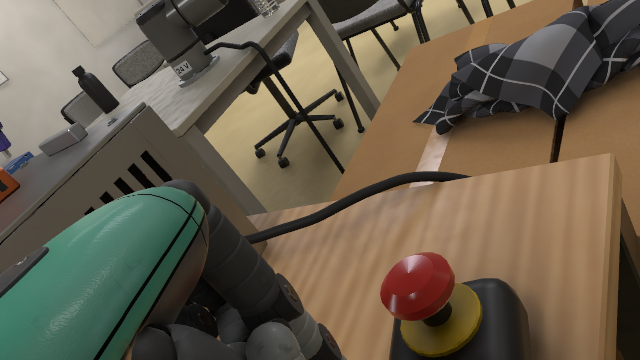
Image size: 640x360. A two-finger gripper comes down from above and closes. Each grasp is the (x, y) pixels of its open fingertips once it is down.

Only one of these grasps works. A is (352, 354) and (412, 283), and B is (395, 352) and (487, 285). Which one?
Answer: B

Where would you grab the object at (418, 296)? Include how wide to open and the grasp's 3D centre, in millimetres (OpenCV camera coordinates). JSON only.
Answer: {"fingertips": [[389, 352], [489, 282]], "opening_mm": 59, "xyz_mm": [58, 66, 241]}

